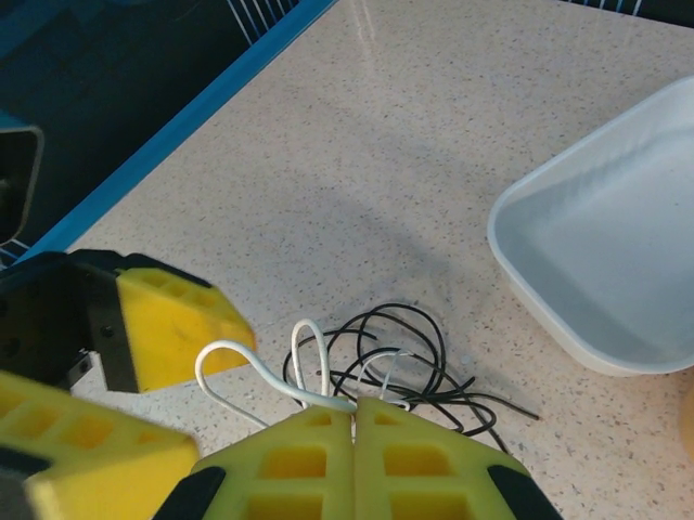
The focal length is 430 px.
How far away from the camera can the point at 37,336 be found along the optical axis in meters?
0.157

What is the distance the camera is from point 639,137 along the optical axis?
35.3 cm

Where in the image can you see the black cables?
(418, 352)

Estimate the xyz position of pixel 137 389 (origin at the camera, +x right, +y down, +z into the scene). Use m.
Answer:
(-0.095, 0.057, 0.190)

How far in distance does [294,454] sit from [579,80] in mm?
494

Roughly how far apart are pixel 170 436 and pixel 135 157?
1.892 feet

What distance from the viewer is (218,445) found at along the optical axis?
1.176ft

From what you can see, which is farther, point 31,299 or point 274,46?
point 274,46

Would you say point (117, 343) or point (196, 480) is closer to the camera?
point (196, 480)

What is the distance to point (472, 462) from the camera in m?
0.064

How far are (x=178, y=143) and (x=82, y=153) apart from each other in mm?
119

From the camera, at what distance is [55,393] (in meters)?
0.113

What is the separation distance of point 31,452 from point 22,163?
9.6 cm

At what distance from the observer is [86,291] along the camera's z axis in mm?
175

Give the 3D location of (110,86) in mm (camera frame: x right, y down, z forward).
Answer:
(-302, -226, 532)

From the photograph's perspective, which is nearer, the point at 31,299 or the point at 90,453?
the point at 90,453

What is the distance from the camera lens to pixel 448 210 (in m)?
0.406

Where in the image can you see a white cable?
[246,354]

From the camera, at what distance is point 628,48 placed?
1.440 feet
